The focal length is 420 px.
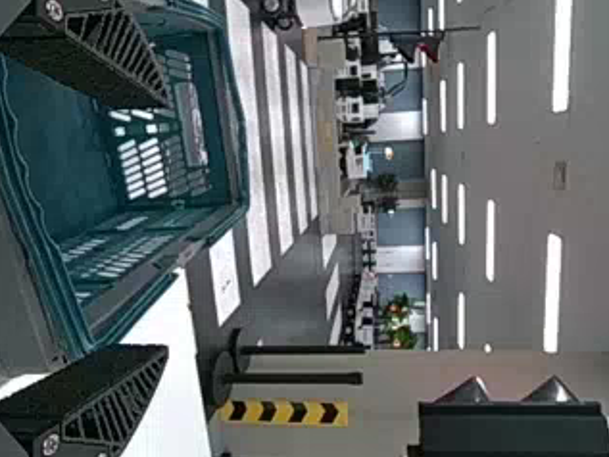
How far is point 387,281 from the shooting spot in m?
12.77

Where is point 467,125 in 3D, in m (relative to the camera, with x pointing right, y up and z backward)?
(3.049, 1.924, -7.617)

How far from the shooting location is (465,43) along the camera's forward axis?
7476 millimetres

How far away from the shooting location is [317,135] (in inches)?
272.75

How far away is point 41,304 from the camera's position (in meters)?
0.20

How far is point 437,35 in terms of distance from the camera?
19.351 feet

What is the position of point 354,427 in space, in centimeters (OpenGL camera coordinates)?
(29.8, -118.7, -246.9)

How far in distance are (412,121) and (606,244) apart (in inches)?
376.55

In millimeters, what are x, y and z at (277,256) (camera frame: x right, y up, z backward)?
(-259, -272, -4101)

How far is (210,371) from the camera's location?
98.90 inches

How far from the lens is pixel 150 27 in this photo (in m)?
0.38

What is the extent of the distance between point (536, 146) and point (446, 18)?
5.96m

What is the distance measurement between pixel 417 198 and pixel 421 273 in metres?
2.28

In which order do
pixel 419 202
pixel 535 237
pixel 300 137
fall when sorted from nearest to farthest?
pixel 535 237 → pixel 300 137 → pixel 419 202

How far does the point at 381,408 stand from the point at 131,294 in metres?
2.53

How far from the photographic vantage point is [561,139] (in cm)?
367.6

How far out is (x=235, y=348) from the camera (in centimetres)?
283.5

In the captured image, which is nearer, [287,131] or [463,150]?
[287,131]

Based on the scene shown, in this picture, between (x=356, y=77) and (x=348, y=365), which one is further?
(x=356, y=77)

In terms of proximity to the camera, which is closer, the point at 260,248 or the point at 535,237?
the point at 260,248

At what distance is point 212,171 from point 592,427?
1833 mm

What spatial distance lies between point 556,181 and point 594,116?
33.27 inches

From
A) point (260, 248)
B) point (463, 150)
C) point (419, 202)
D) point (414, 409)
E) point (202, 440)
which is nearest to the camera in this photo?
point (202, 440)
